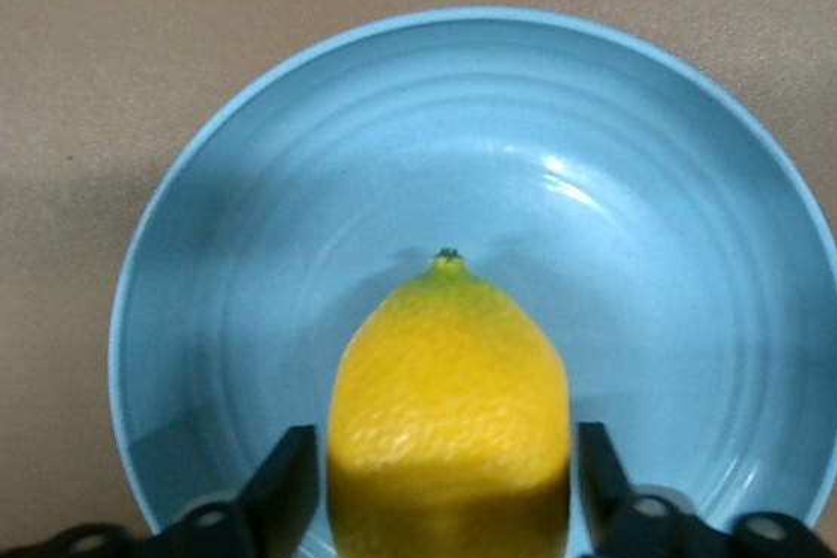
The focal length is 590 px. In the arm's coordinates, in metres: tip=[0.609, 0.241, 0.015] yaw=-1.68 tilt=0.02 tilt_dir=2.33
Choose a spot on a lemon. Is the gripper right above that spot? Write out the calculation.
Lemon: at (450, 394)
Spot straight below the gripper: (447, 442)
Offset right in the picture ≈ 0.005 m
Offset up in the picture ≈ 0.031 m
Picture right, in the arm's axes = (cos(yaw), sin(yaw)) = (cos(-1.68), sin(-1.68)) = (-0.109, -0.994)
Picture up, in the arm's axes = (-sin(yaw), cos(yaw)) = (0.994, -0.109)
Move = offset right × picture right + offset up × picture up = 0.005 × (-0.109, -0.994) + 0.031 × (0.994, -0.109) = (0.030, -0.008) m
Target = tip + move = (0.609, 0.241) + (0.030, -0.008) = (0.639, 0.233) m
Length of the move = √(0.030² + (-0.008)²) = 0.031 m
Lined up (within 0.02 m)? 0.031 ≥ 0.02, so no
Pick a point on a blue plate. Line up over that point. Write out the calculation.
Blue plate: at (679, 243)
Spot straight below the gripper: (447, 442)
Offset right in the picture ≈ 0.068 m
Offset up in the picture ≈ 0.054 m
Picture right, in the arm's axes = (cos(yaw), sin(yaw)) = (cos(-1.68), sin(-1.68)) = (-0.109, -0.994)
Picture up, in the arm's axes = (-sin(yaw), cos(yaw)) = (0.994, -0.109)
Move = offset right × picture right + offset up × picture up = 0.068 × (-0.109, -0.994) + 0.054 × (0.994, -0.109) = (0.046, -0.073) m
Target = tip + move = (0.609, 0.241) + (0.046, -0.073) = (0.655, 0.168) m
Length of the move = √(0.046² + (-0.073)²) = 0.086 m
Lined up before moving (within 0.02 m)? 0.086 ≥ 0.02, so no
